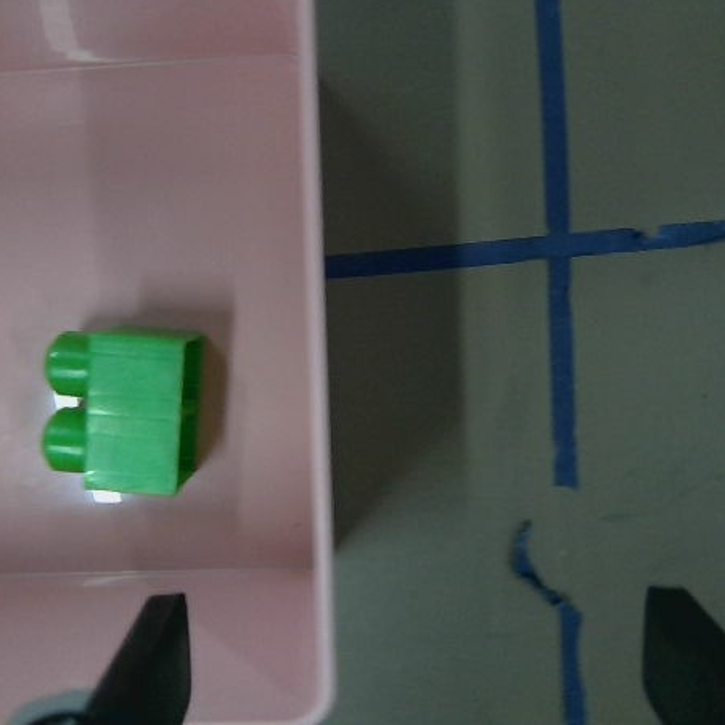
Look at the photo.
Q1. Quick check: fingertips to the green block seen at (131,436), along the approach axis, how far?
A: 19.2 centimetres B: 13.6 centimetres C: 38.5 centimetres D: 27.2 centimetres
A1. B: 13.6 centimetres

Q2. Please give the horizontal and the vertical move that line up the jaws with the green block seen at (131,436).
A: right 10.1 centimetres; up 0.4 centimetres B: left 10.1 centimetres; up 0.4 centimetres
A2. B: left 10.1 centimetres; up 0.4 centimetres

